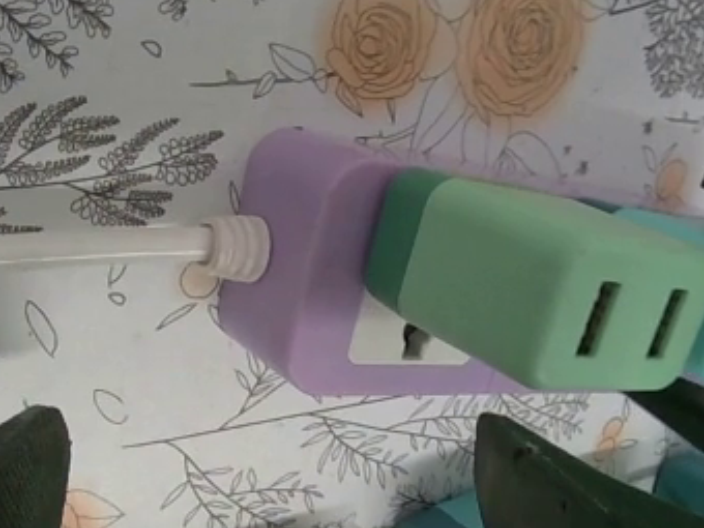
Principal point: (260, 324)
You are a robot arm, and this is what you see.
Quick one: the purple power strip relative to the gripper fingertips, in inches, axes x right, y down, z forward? (0.4, -1.7, -0.1)
